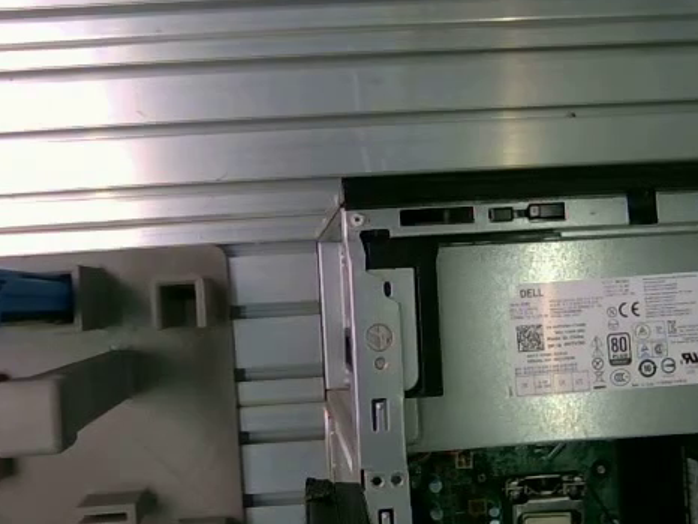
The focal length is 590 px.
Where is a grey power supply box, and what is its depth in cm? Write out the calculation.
Location: (596, 334)
Edges: (567, 238), (581, 438)
Size in the image = √((581 − 567)² + (438 − 238)²) = 200 px
Actual size ≈ 7.5 cm
Distance from the camera = focal length × actual size ÷ size in the image = 590 × 7.5 ÷ 200 = 22.1 cm
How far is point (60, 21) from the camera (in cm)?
38.0
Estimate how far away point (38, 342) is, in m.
0.366
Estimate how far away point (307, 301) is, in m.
0.378
